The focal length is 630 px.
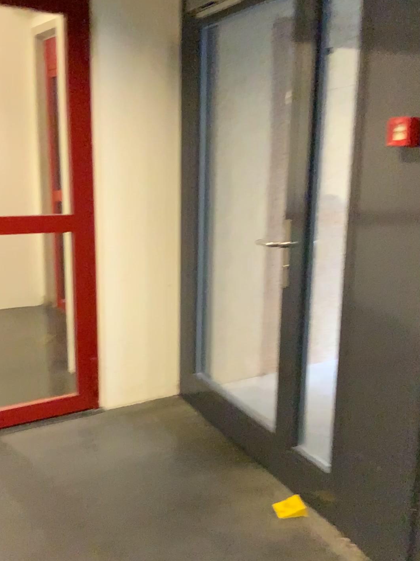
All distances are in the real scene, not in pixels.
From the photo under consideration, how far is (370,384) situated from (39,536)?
134cm

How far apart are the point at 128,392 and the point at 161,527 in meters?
1.23

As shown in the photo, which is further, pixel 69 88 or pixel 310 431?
pixel 69 88

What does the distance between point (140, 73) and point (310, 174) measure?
4.03ft

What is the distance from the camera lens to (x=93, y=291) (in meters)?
3.46

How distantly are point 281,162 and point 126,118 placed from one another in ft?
3.16

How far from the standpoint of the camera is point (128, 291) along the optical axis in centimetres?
347

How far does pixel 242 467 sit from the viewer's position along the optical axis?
294 centimetres

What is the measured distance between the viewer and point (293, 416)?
2769 millimetres

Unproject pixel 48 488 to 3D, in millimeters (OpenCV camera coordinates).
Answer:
(-687, 884, 2676)

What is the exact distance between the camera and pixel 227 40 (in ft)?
11.6

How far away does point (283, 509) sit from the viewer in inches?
101

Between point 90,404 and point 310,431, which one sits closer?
point 310,431

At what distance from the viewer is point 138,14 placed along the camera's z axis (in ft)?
10.6

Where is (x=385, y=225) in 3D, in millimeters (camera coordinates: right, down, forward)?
(588, -183, 2130)

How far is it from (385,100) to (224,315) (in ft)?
6.44

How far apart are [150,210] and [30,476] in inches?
58.8

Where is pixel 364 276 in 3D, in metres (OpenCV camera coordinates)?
(0.54, -0.01, 2.23)

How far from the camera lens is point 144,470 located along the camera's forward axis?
9.41 ft

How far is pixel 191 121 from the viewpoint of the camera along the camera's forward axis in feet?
11.5
